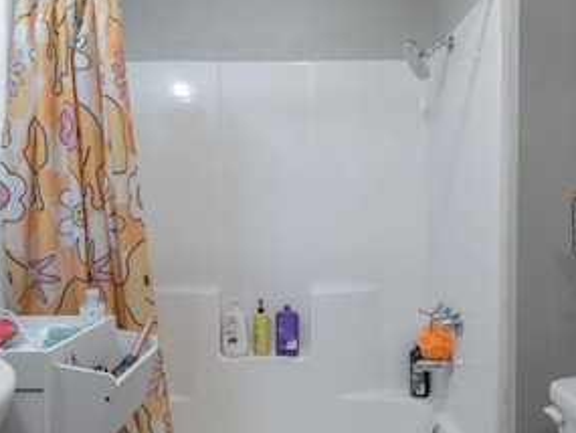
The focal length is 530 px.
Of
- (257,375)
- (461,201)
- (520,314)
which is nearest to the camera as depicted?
(520,314)

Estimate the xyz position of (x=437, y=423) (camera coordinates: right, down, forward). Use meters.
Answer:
(0.55, 0.76, 1.91)

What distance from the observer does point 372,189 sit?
7.60 feet

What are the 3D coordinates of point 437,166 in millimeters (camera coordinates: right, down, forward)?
(610, -201, 2127)

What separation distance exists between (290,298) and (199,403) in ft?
1.91

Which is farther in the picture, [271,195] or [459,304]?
[271,195]

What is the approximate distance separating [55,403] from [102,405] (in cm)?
9

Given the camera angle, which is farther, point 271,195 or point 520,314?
point 271,195

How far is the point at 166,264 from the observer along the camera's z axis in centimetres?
233

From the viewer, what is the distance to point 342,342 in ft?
7.35

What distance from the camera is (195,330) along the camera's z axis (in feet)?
7.42

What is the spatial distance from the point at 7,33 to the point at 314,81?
1.20m

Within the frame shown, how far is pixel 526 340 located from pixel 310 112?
52.0 inches

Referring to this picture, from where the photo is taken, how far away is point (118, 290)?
1.60 meters

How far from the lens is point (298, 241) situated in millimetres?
2329

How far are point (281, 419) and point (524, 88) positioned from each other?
62.4 inches

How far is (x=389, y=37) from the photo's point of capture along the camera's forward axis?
2.37 meters

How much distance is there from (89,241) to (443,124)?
1.35m

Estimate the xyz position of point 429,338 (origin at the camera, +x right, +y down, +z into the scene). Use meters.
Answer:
(0.55, 0.48, 2.04)

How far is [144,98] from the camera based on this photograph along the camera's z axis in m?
2.33

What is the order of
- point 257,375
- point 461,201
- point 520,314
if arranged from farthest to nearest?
point 257,375
point 461,201
point 520,314

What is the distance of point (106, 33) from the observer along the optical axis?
1594 millimetres
